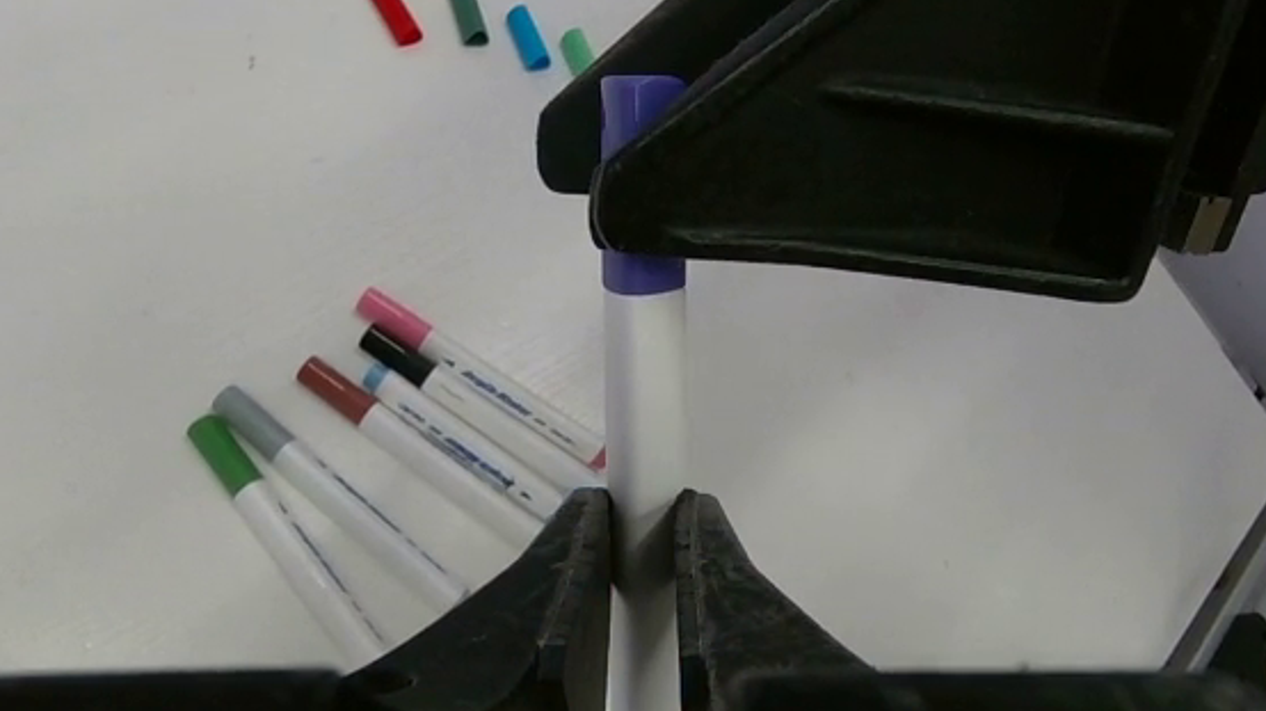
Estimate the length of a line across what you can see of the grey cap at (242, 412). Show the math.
True size ≈ 3.0 cm
Opposite edges: (222, 393), (280, 448)
Size in pixels = √((280 − 222)² + (448 − 393)²) = 80 px
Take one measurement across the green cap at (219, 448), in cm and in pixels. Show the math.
True size ≈ 3.0 cm
Opposite edges: (199, 418), (246, 486)
Size in pixels = √((246 − 199)² + (486 − 418)²) = 83 px
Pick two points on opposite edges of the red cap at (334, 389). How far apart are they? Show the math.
True size ≈ 3.0 cm
Opposite edges: (304, 367), (367, 413)
Size in pixels = √((367 − 304)² + (413 − 367)²) = 78 px
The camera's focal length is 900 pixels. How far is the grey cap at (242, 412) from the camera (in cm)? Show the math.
Distance from the camera = focal length × true size ÷ size in pixels = 900 × 3.0 ÷ 80 = 33.8 cm
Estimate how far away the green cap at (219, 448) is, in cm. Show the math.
Distance from the camera = focal length × true size ÷ size in pixels = 900 × 3.0 ÷ 83 = 32.5 cm
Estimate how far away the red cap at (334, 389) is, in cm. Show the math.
Distance from the camera = focal length × true size ÷ size in pixels = 900 × 3.0 ÷ 78 = 34.6 cm
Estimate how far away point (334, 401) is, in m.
0.346
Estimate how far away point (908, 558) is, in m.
0.445
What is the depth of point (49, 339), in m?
0.314
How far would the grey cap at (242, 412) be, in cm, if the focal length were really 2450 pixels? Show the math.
Distance from the camera = focal length × true size ÷ size in pixels = 2450 × 3.0 ÷ 80 = 91.9 cm
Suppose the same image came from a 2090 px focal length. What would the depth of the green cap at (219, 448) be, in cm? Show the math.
Distance from the camera = focal length × true size ÷ size in pixels = 2090 × 3.0 ÷ 83 = 75.5 cm
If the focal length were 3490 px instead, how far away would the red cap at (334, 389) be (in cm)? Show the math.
Distance from the camera = focal length × true size ÷ size in pixels = 3490 × 3.0 ÷ 78 = 134.2 cm
